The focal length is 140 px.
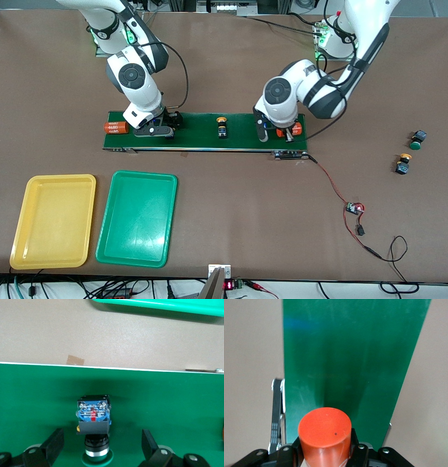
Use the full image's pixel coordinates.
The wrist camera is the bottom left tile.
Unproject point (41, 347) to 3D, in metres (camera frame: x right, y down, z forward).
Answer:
(-0.123, -0.062, 0.231)

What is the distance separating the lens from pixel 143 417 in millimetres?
171

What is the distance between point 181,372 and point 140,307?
0.373 ft

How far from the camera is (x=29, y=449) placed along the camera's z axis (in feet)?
0.351

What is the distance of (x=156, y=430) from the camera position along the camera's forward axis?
6.80 inches

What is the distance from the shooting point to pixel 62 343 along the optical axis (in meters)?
0.229

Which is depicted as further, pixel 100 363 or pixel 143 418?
pixel 100 363

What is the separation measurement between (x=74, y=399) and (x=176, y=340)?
0.612ft

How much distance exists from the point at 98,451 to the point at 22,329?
9.04 inches

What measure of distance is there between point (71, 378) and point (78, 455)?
0.104 m

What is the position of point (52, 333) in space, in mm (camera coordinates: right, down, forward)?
(-102, -85, 227)

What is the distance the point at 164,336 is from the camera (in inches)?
8.78

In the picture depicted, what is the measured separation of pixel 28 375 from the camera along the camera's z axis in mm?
166

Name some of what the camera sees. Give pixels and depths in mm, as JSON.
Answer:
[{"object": "green-capped button", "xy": [93, 418], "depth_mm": 138}]

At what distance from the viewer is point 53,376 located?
166mm

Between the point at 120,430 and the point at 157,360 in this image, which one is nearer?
the point at 120,430

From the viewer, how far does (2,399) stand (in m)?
0.172
